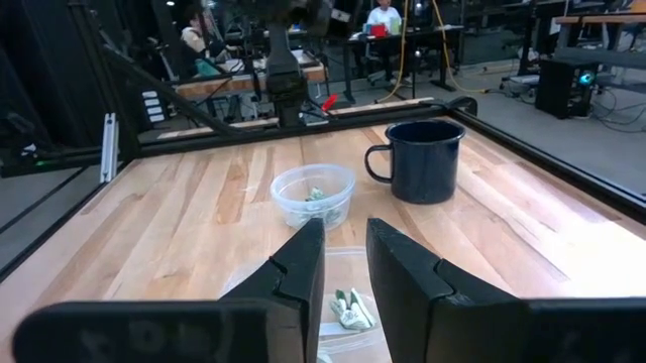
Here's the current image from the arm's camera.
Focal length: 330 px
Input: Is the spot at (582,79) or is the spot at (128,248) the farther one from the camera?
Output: The spot at (582,79), it's more distant.
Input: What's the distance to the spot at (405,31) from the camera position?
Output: I'd say 11.1 ft.
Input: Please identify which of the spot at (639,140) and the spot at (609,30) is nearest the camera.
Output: Pretty sure it's the spot at (639,140).
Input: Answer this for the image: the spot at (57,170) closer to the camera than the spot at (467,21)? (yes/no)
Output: Yes
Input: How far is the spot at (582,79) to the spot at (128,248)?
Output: Estimated: 11.4 ft.
